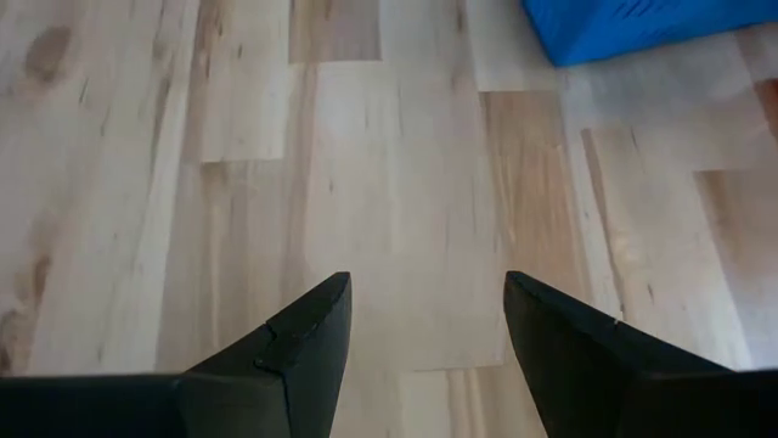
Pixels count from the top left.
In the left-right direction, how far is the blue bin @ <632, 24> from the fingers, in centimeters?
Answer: Just about 9 centimeters right.
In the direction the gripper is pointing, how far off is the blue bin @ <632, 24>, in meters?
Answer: 0.09 meters more.
